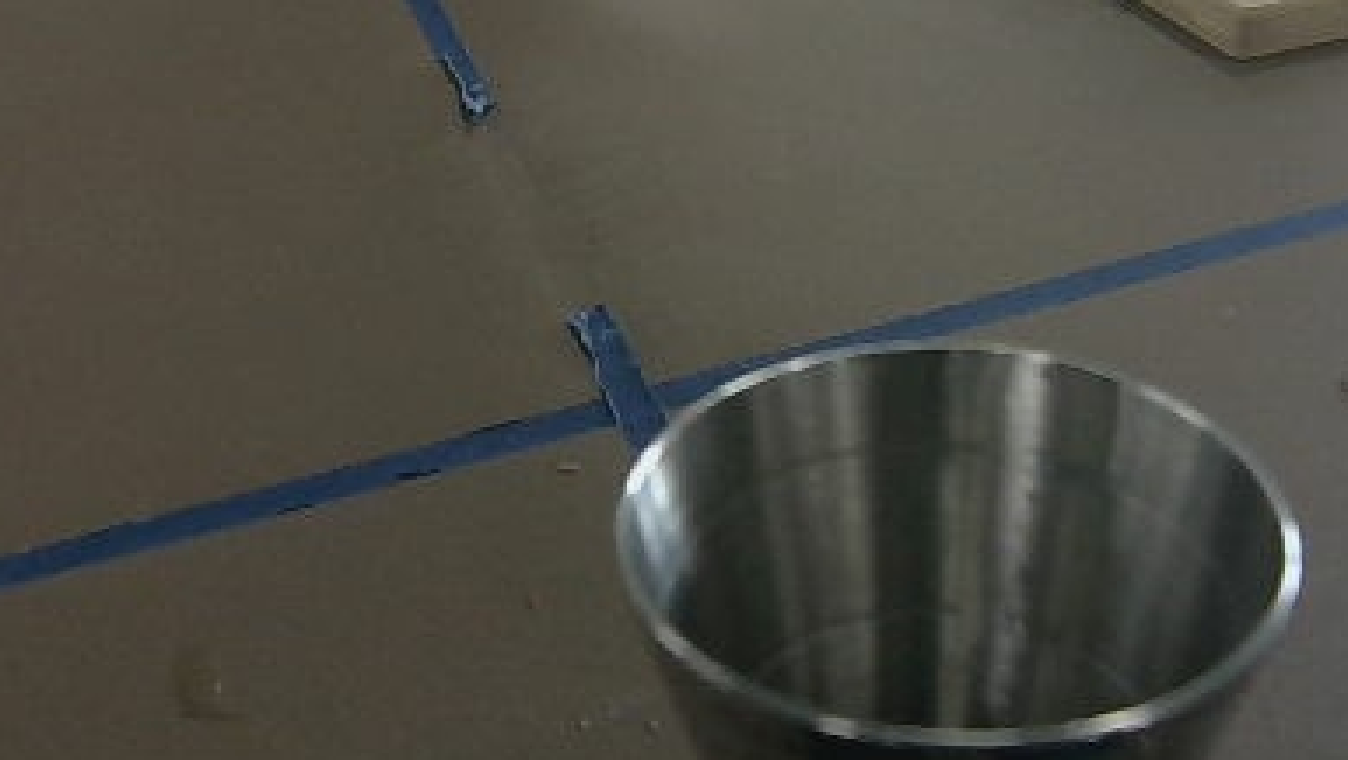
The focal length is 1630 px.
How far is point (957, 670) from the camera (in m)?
0.19
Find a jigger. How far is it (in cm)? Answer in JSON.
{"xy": [961, 597], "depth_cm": 19.1}
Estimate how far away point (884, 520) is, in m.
0.19
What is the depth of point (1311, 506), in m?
0.31
